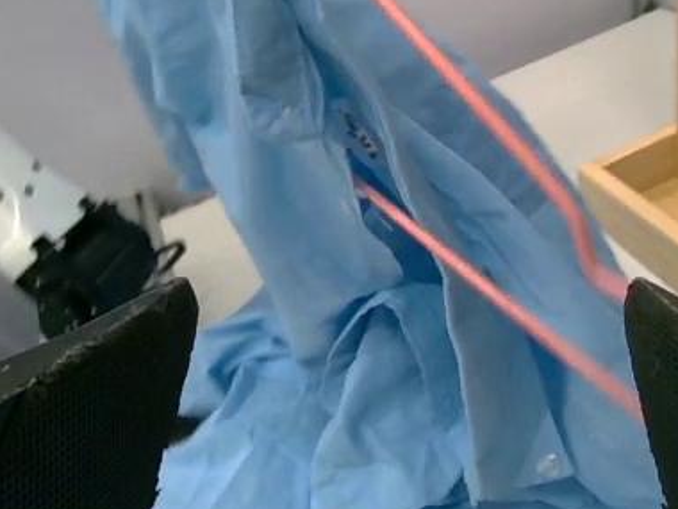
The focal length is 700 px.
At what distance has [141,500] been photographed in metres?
0.129

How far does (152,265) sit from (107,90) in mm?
319

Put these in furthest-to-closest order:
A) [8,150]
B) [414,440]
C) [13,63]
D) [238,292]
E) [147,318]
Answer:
[13,63] → [238,292] → [8,150] → [414,440] → [147,318]

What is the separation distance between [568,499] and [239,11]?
1.018ft

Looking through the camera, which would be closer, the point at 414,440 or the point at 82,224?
the point at 414,440

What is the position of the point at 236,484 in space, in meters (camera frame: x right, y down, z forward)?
(-0.060, 0.137, 0.441)

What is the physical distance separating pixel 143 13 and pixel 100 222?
267 millimetres

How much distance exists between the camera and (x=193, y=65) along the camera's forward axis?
0.300m

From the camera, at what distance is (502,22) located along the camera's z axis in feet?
2.935

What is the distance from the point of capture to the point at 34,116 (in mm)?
781

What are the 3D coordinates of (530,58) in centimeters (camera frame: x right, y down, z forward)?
(26.8, -27.5, 93.9)

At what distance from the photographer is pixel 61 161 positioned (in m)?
0.816

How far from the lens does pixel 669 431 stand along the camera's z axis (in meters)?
0.120

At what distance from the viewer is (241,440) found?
1.514 feet

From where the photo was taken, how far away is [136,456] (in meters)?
0.126

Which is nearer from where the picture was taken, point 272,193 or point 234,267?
point 272,193

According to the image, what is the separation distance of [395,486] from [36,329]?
0.457 meters

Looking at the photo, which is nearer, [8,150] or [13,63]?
[8,150]

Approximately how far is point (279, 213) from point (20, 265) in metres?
0.273

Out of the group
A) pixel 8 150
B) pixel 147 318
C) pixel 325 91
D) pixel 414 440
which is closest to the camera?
pixel 147 318

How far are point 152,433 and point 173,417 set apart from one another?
0.036ft

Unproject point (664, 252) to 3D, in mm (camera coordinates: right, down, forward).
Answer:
(246, 0, 505)

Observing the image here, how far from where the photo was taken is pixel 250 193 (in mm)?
312
